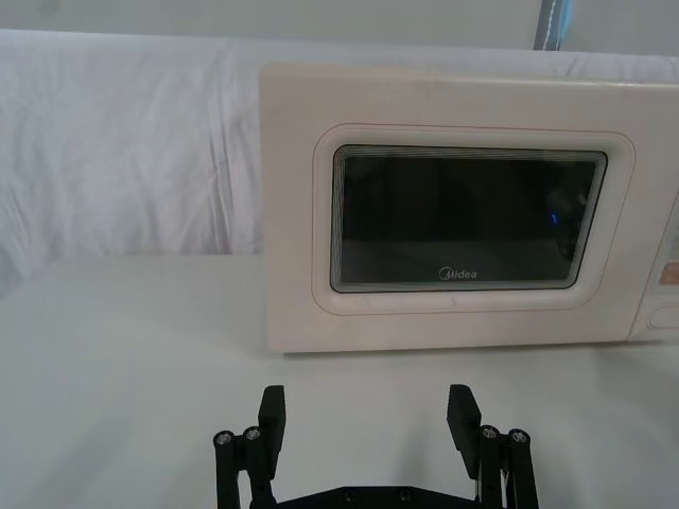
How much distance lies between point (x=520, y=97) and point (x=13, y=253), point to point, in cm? 75.4 cm.
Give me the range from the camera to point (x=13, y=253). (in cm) 66.3 cm.
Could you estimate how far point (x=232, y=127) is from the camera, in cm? 63.3 cm.
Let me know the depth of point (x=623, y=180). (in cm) 34.9 cm.
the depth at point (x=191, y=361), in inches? 15.7 in.
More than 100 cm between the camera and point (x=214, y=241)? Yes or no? No.
